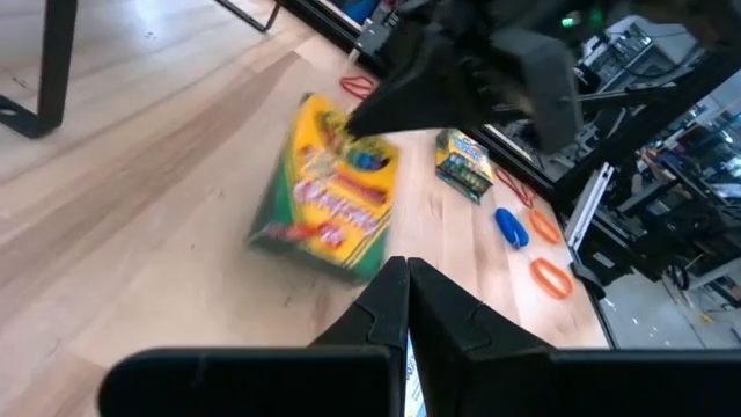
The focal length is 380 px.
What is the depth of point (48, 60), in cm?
16.7
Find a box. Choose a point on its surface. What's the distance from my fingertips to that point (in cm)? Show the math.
Where the fingertips would meet: at (408, 277), depth ≈ 11.0 cm
Box: at (322, 219), depth ≈ 19.9 cm
Ahead = object depth − fingertip depth = 19.9 − 11.0 = 8.9 cm
Right of the fingertips ≈ -3.7 cm
Down from the fingertips ≈ -1.5 cm
Total distance = √(ahead² + right² + down²) = √(8.9² + (-3.7)² + (-1.5)²) = 9.8 cm
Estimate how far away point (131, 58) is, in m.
0.275
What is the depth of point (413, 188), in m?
0.394
